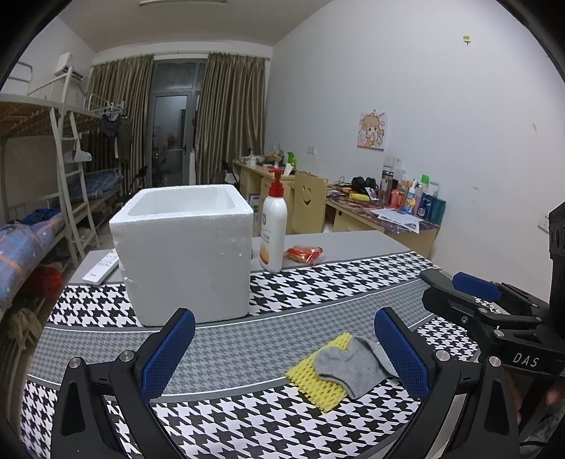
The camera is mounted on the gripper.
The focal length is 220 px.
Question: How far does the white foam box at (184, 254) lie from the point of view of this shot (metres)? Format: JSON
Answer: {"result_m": 0.230}

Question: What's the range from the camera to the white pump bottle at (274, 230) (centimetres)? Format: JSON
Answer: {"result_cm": 39.3}

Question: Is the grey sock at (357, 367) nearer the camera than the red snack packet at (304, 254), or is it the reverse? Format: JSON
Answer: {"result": "grey sock"}

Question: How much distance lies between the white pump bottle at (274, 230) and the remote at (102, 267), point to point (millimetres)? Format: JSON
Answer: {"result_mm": 362}

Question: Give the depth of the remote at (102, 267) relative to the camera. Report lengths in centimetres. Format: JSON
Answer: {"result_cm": 32.5}

